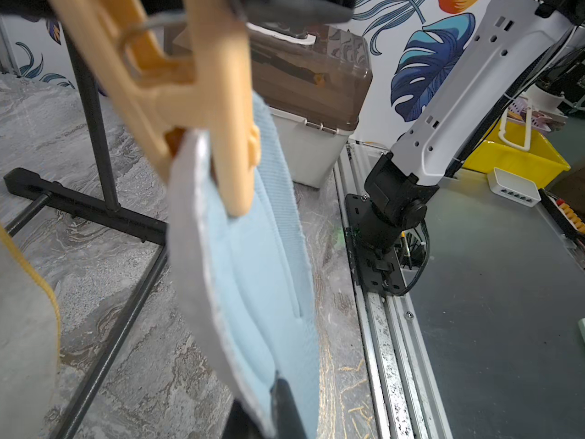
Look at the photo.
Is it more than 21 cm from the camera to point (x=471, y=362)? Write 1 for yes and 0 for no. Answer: 1
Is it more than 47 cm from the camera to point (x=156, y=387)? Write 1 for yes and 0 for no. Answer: 0
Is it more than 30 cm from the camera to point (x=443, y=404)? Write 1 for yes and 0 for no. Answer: 1
